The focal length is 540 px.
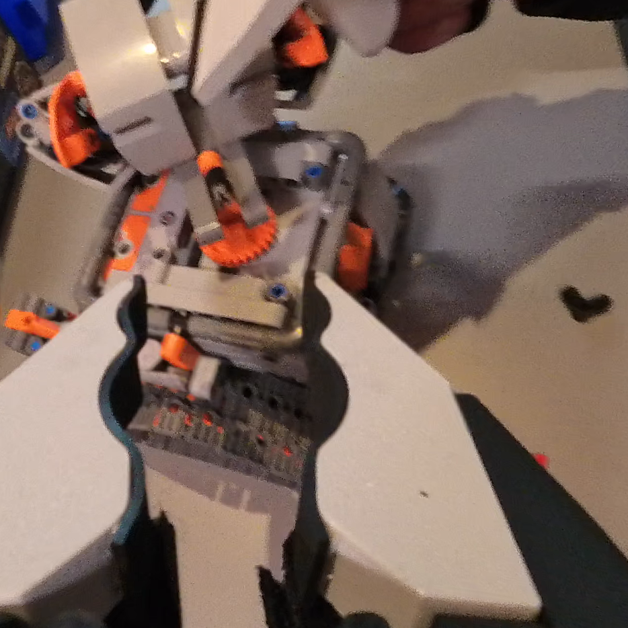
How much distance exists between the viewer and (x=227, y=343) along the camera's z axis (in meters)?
0.182

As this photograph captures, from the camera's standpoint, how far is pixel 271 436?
0.220 m

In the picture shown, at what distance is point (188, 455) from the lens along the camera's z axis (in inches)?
10.67

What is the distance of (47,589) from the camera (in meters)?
0.057

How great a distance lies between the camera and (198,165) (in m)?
0.180

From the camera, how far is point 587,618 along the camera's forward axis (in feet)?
0.213

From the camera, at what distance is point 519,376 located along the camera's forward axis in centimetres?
27.4

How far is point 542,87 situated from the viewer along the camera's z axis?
344 millimetres

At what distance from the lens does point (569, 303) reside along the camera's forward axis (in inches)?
11.12
